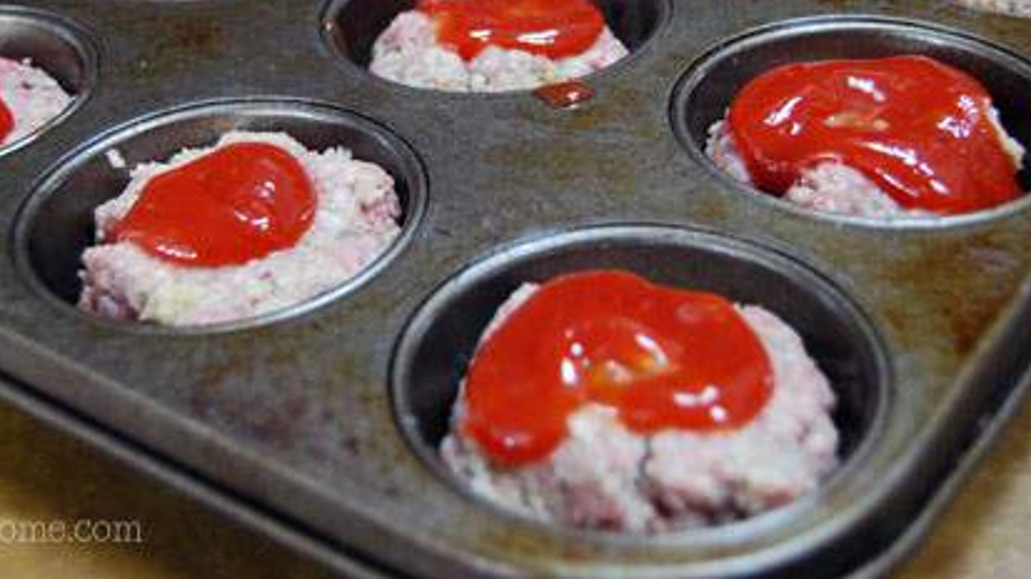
Please estimate the real-world length of the ketchup topping seen at (612, 363), taking its longest visible dimension. No need to be exact. Spell it out.
four centimetres
Can u tell how long the mini meatloaf seen at (640, 410) is
No need to be exact. Spell it out.
five centimetres
What depth would a depth sensor at the camera report for the mini meatloaf seen at (640, 410)? No need to be exact. Spell it out.
thirty-two centimetres
Looking at this photo, what's the depth of the ketchup topping seen at (612, 363)? No need to be exact. Spell it out.
thirty-two centimetres
